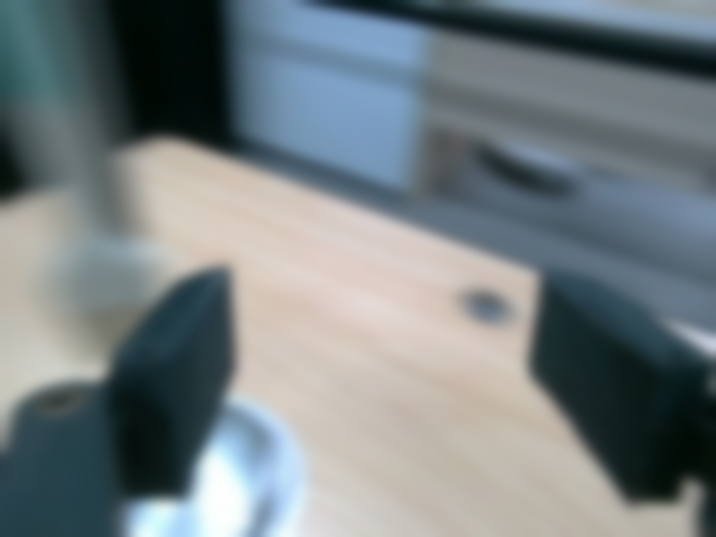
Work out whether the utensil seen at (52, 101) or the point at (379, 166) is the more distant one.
the point at (379, 166)
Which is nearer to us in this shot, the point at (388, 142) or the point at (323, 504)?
the point at (323, 504)
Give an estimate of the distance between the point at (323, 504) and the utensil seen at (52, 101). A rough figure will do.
284 millimeters
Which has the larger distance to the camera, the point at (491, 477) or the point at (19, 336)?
the point at (19, 336)
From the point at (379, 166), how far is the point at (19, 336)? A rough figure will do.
1371 millimeters
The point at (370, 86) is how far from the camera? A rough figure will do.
1527 millimeters
